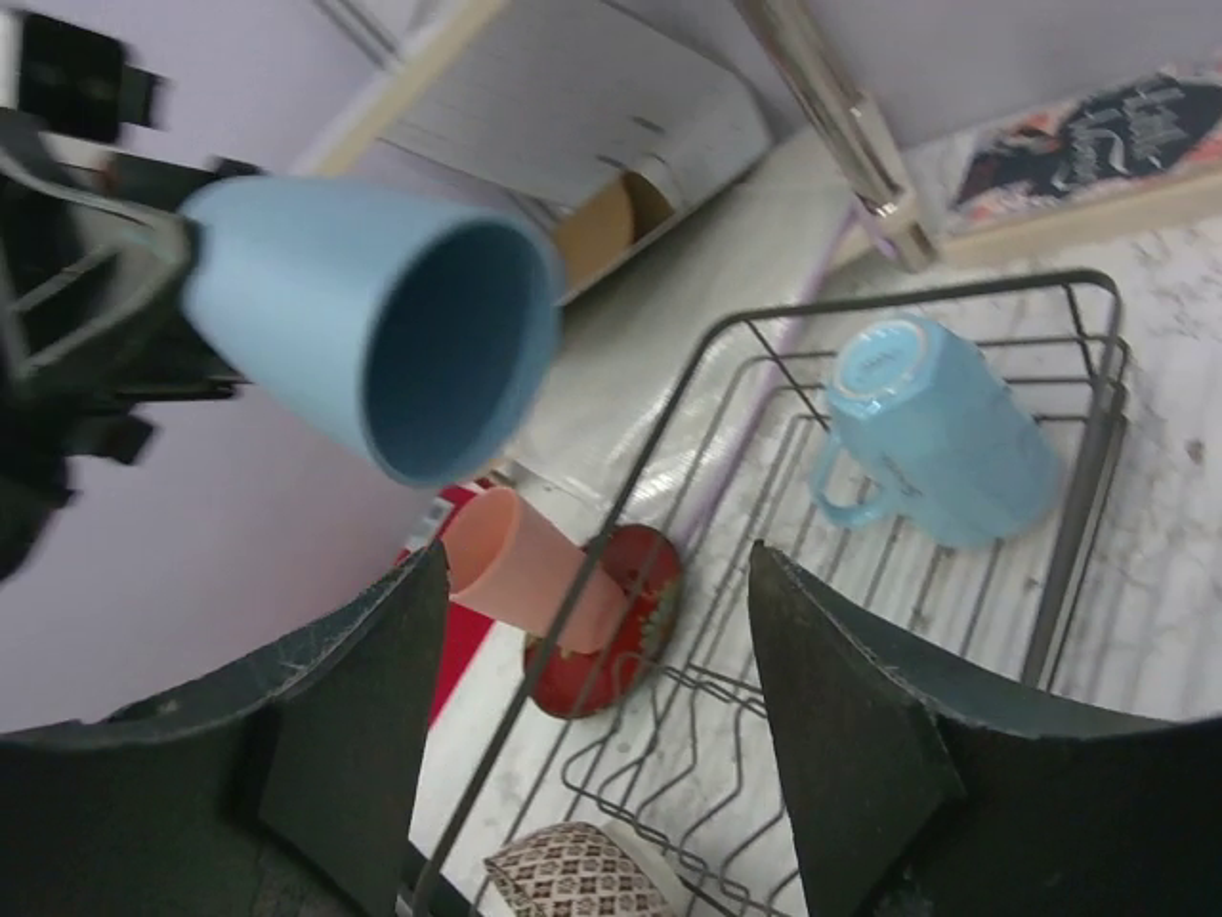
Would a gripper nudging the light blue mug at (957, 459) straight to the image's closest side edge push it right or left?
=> right
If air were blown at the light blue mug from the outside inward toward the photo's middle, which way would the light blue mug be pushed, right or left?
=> left
